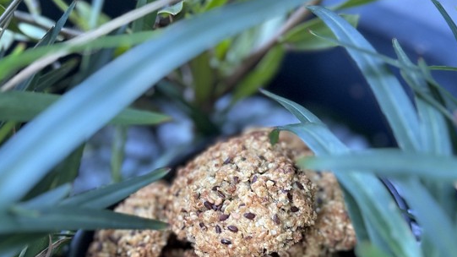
How far do you reckon the golden brown cookie crust at (x=240, y=201) is from the dry grass blade at (x=100, y=33)? (in cm)
Answer:
around 9.7cm
nearer the camera? pixel (x=46, y=128) or pixel (x=210, y=242)
Answer:
pixel (x=46, y=128)
Need depth of pixel (x=30, y=160) from the camera. (in cm)
Answer:
around 28.6cm
Looking at this photo, what's the depth of the golden brown cookie crust at (x=240, y=201)? (in cm)
Answer:
around 37.9cm
The dry grass blade at (x=100, y=33) is how far from the camera? (in cm)
Answer:
around 33.2cm
Please report the distance between the lens and pixel (x=424, y=111). (in cm)
Answer:
around 33.4cm
